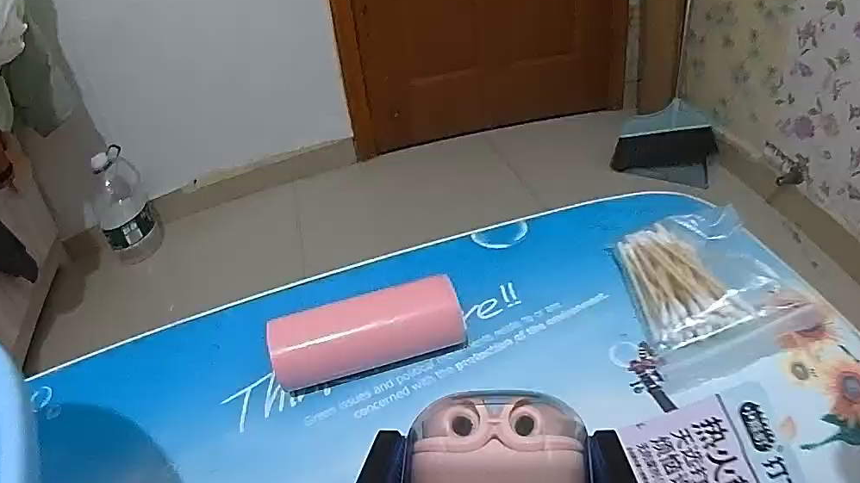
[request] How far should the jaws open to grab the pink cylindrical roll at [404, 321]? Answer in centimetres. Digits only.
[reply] 3.2
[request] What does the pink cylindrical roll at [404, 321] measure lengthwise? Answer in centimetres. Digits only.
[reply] 8.6
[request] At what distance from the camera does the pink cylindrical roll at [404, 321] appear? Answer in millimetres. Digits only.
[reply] 226
